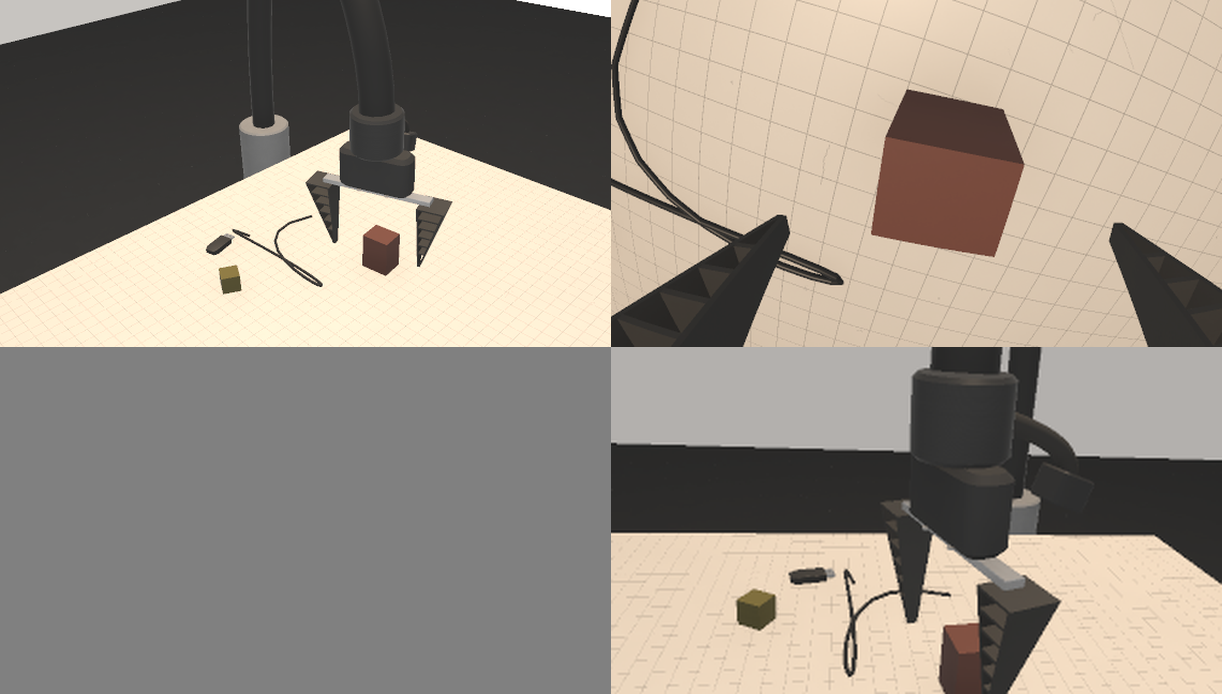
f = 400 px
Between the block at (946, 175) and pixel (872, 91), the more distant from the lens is pixel (872, 91).
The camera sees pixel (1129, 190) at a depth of 0.152 meters.
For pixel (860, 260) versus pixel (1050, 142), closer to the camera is pixel (1050, 142).
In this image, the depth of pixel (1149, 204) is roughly 0.154 meters.
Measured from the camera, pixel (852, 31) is 0.134 meters away.
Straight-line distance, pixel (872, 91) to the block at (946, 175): 0.056 meters.
